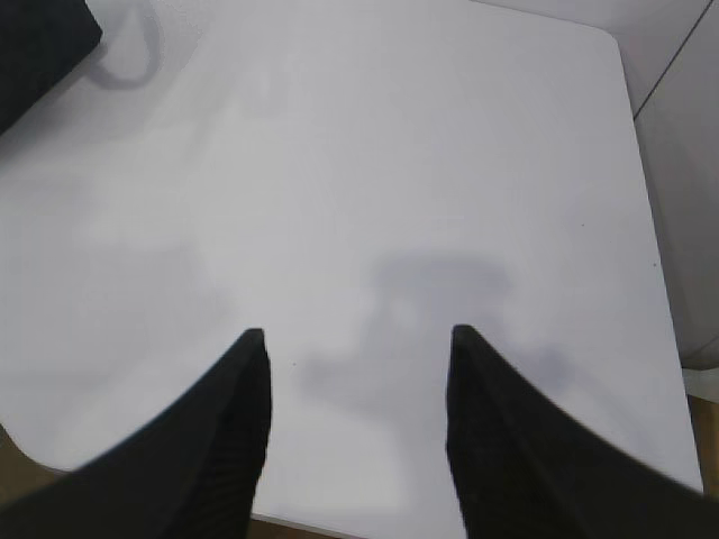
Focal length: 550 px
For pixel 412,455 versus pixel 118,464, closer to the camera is pixel 118,464.
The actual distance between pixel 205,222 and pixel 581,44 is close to 47.2 centimeters.
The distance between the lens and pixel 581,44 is 63.0 centimeters.
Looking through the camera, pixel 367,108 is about 52.7 centimeters away.
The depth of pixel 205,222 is 42.6 centimeters.
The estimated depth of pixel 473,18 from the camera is 63.7 centimeters.
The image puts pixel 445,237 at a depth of 44.7 centimeters.
